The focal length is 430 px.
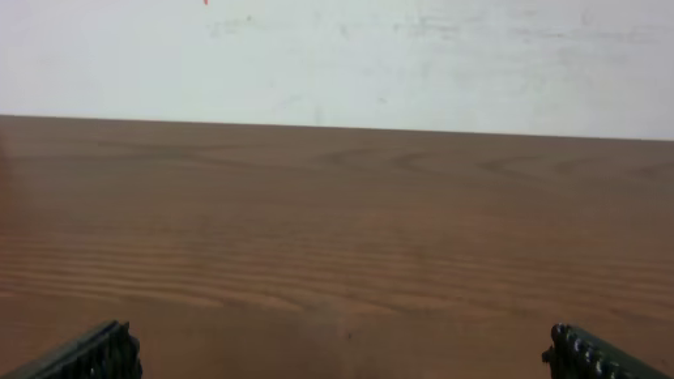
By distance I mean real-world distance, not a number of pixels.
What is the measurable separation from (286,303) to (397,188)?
20.4cm

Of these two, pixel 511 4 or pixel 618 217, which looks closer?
pixel 618 217

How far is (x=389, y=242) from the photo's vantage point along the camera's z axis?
1.280 ft

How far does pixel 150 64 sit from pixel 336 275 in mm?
416

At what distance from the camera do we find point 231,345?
291mm

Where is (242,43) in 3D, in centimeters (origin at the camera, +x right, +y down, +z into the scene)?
(-12.4, -19.1, 56.4)

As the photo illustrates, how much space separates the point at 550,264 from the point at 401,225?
0.453 ft

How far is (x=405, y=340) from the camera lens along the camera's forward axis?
0.971ft

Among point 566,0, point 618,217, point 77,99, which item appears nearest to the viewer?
point 618,217

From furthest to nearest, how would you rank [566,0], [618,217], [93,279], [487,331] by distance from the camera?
[566,0]
[618,217]
[93,279]
[487,331]

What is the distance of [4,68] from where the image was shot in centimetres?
59.6

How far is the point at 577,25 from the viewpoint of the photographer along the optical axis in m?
0.534

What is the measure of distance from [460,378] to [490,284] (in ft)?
0.327

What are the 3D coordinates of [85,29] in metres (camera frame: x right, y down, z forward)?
(-0.327, -0.209, 0.565)

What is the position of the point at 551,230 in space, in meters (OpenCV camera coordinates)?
(0.213, 0.041, 0.410)

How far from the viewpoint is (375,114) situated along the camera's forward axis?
1.979 ft

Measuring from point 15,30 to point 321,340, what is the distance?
0.586 meters

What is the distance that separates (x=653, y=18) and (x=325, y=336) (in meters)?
0.571

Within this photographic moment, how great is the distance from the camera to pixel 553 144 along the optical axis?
0.584 m

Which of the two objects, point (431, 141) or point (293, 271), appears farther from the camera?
point (431, 141)

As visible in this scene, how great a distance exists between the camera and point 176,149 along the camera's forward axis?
548mm

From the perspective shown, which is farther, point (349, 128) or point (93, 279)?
point (349, 128)

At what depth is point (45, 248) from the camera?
0.377 meters
